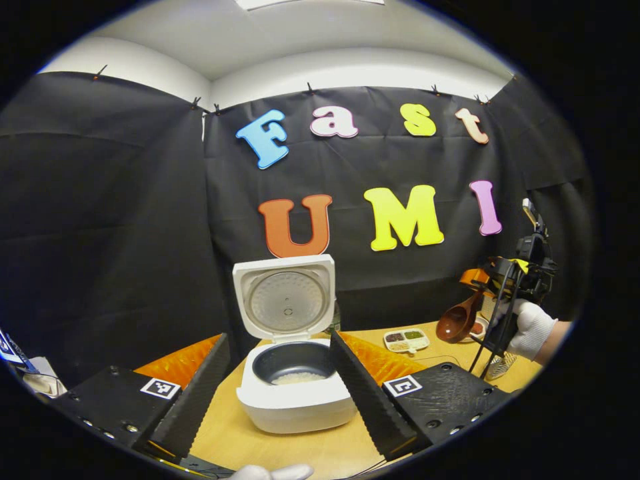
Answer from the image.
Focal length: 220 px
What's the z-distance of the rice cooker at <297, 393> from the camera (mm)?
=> About 265mm.
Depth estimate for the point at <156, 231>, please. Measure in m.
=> 0.596m from the camera.
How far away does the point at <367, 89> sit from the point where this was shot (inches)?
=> 33.2in, roughly.
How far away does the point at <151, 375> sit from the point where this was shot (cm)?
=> Looks like 5.8cm.
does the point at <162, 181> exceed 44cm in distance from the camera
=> Yes.
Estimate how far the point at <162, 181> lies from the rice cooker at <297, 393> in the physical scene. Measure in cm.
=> Approximately 87.2cm.
